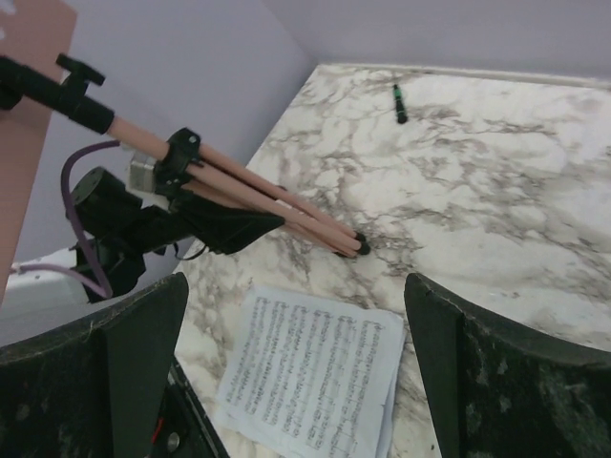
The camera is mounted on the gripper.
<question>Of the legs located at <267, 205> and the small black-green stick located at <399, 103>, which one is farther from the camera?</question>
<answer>The small black-green stick.</answer>
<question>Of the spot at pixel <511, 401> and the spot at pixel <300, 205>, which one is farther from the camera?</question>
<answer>The spot at pixel <300, 205>.</answer>
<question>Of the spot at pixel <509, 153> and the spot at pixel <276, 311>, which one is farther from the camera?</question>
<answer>The spot at pixel <276, 311>.</answer>
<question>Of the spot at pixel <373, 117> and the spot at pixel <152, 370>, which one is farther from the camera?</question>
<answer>The spot at pixel <373, 117>.</answer>
